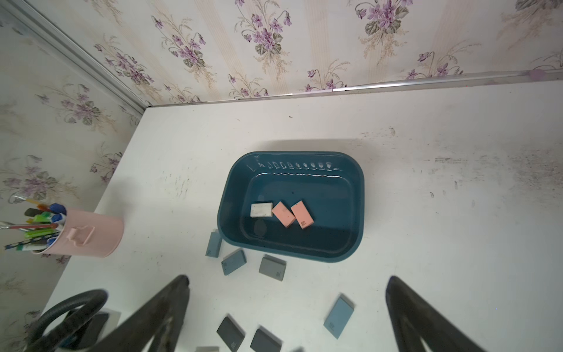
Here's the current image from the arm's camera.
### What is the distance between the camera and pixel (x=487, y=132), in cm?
33.9 cm

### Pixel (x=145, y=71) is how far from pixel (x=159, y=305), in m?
0.690 m

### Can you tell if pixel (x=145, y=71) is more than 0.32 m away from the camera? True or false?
true

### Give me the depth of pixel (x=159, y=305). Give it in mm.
75 mm

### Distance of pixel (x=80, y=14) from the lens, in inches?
18.0 in

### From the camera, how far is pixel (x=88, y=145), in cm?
58.9 cm

